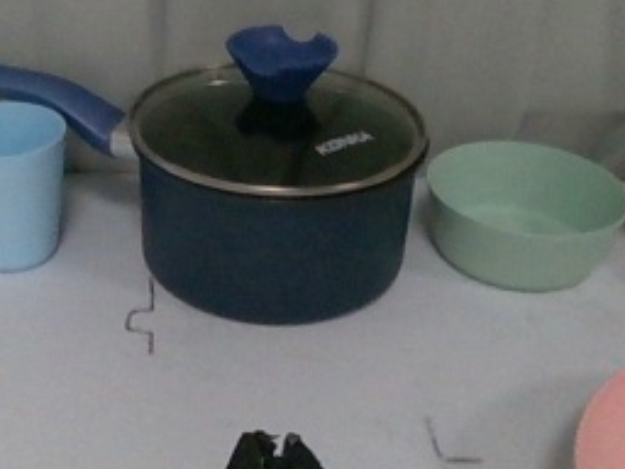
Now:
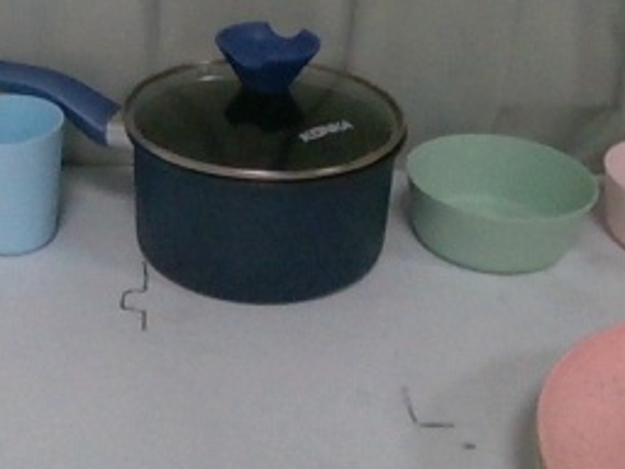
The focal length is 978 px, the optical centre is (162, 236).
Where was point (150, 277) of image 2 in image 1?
[157, 295]
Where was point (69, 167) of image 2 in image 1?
[72, 175]
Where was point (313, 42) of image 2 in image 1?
[329, 48]
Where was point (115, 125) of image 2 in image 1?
[120, 135]
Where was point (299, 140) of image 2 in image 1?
[314, 153]
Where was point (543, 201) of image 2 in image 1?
[570, 213]
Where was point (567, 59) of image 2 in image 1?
[596, 63]
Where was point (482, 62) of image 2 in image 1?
[506, 66]
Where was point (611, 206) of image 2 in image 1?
out of view
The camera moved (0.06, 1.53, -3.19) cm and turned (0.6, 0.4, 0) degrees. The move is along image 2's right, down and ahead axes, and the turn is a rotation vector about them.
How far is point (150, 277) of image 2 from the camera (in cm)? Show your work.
Same point in image 1: (157, 295)
Lens distortion: small
Corrected for the turn = (157, 295) rotated by (-0.6, -0.4, 0) degrees = (150, 305)
Shift in y = 305 - 277 = 28 px
Pixels from centre = 305 - 236 = 69 px
Depth = (focal length × move down - pixels from centre × move ahead) / shift = (978 × 1.53 - 69 × (-3.19)) / 28 = (1496.34 - (-220.11)) / 28 = 1716.45 / 28 = 61.3 cm
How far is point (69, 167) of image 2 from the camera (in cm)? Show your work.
Same point in image 1: (72, 175)
Lens distortion: small
Corrected for the turn = (72, 175) rotated by (-0.6, -0.4, 0) degrees = (65, 185)
Shift in y = 185 - 167 = 18 px
Pixels from centre = 185 - 236 = -51 px
Depth = (focal length × move down - pixels from centre × move ahead) / shift = (978 × 1.53 - (-51) × (-3.19)) / 18 = (1496.34 - 162.69) / 18 = 1333.65 / 18 = 74.1 cm
